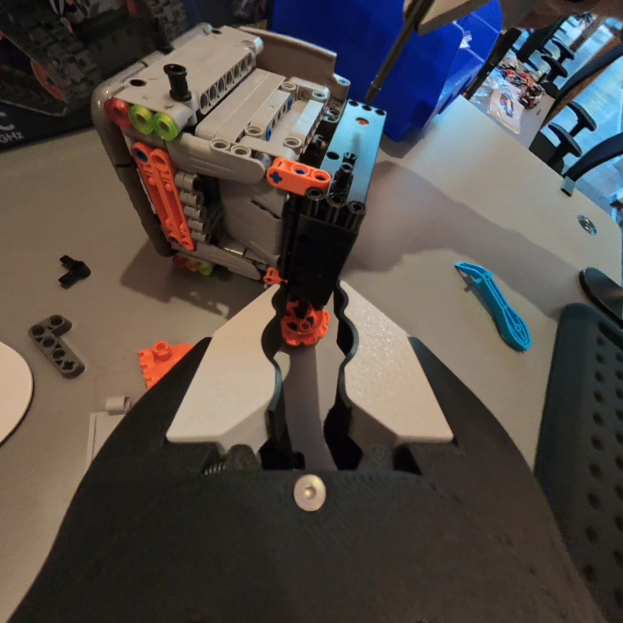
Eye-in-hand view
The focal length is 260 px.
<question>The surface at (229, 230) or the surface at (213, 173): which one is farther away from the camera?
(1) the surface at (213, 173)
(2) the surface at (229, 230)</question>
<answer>(2) the surface at (229, 230)</answer>
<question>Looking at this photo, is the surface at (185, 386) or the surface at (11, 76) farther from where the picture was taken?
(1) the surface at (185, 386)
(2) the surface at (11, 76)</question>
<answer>(2) the surface at (11, 76)</answer>
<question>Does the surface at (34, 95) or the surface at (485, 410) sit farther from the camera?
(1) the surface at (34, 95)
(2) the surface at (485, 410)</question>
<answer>(1) the surface at (34, 95)</answer>
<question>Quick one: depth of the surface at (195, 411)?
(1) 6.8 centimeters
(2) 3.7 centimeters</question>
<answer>(1) 6.8 centimeters</answer>
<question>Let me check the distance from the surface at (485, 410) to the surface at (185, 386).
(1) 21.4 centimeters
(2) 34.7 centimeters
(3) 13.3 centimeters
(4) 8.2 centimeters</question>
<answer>(4) 8.2 centimeters</answer>
